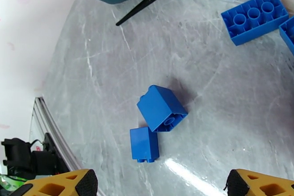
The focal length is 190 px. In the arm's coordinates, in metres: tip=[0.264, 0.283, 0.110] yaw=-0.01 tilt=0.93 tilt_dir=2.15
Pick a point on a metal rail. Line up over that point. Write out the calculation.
Metal rail: pixel (52, 134)
Where the gripper would land: (224, 157)
Offset right in the image ≈ -0.425 m
Offset up in the image ≈ 0.015 m
Image right, in the arm's axes = (cos(yaw), sin(yaw)) = (cos(-0.01), sin(-0.01)) = (1.000, -0.010)
Image up, in the arm's axes = (-sin(yaw), cos(yaw)) = (0.010, 1.000)
Move = offset right × image right + offset up × image up = -0.425 × (1.000, -0.010) + 0.015 × (0.010, 1.000) = (-0.425, 0.019) m
Goal = tip + move = (0.264, 0.283) + (-0.425, 0.019) = (-0.161, 0.302) m
Length of the move = √((-0.425)² + 0.019²) = 0.425 m
Already lined up (within 0.02 m)? 0.425 ≥ 0.02, so no
